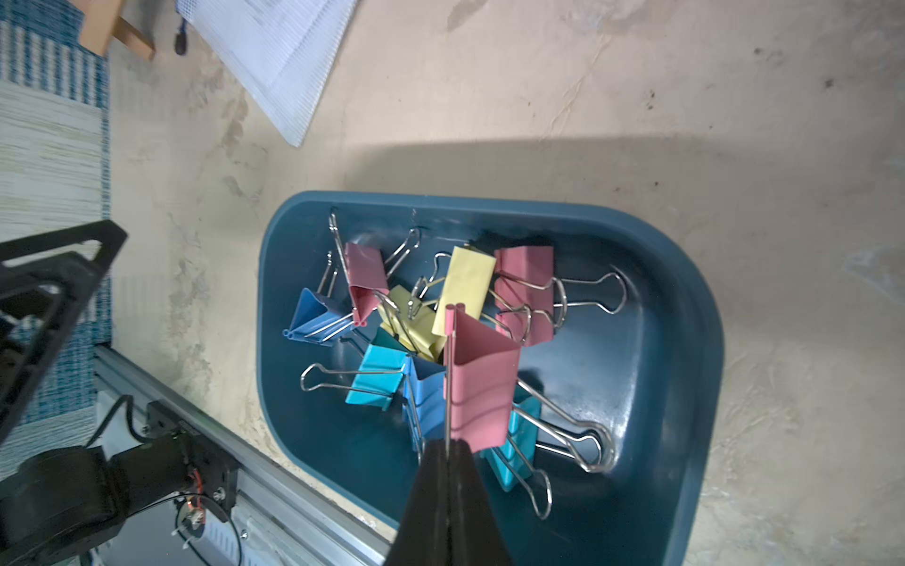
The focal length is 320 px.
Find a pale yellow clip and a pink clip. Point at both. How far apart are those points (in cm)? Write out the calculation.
Pale yellow clip: pixel (469, 272), depth ≈ 18.4 cm
Pink clip: pixel (526, 262), depth ≈ 17.4 cm
Gap in the image plane ≈ 3.0 cm
Depth gap = 18.4 − 17.4 = 1.0 cm
Straight-line distance = √(gap in the image plane² + depth gap²) = √(3.0² + 1.0²) = 3.2 cm
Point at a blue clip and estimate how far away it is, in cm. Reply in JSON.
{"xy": [523, 431], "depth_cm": 18.9}
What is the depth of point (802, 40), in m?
0.14
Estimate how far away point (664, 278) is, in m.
0.13
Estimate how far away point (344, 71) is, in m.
0.26
